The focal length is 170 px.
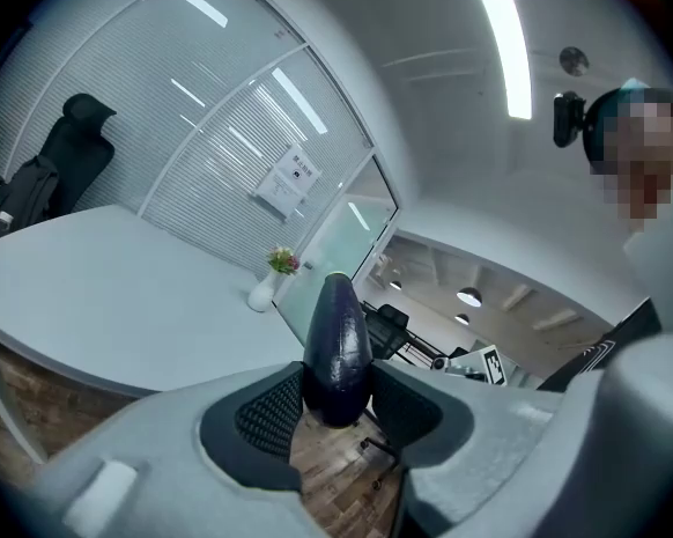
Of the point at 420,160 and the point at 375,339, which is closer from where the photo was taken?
the point at 375,339

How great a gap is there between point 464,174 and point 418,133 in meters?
0.93

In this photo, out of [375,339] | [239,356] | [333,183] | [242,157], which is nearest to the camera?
[239,356]

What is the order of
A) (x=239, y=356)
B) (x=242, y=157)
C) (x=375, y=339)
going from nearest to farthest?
(x=239, y=356)
(x=242, y=157)
(x=375, y=339)

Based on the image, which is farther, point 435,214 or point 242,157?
point 435,214

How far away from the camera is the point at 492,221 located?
1.61m

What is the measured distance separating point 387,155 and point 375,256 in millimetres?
1255

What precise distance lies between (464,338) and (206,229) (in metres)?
6.90

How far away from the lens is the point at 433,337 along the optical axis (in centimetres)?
525.9

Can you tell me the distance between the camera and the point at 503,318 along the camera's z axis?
4.04 m

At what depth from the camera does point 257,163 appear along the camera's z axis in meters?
1.06

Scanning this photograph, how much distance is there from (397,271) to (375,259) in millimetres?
4148

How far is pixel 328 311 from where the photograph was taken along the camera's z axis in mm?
122

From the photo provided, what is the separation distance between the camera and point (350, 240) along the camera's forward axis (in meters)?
2.02

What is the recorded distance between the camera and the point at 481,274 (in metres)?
3.93

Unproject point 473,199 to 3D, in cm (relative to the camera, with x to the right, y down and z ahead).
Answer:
(181.6, -95.1, 188.8)

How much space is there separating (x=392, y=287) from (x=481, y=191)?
4.97 m

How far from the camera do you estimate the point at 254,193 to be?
112.1 cm

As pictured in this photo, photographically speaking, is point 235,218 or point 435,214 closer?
point 235,218

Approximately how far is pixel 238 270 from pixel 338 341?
1229 mm

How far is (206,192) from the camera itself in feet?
3.02

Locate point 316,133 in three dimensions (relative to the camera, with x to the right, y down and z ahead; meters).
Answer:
(-0.170, -1.099, 1.223)

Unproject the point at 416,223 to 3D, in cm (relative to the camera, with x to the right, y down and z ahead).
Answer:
(108.8, -62.4, 221.6)
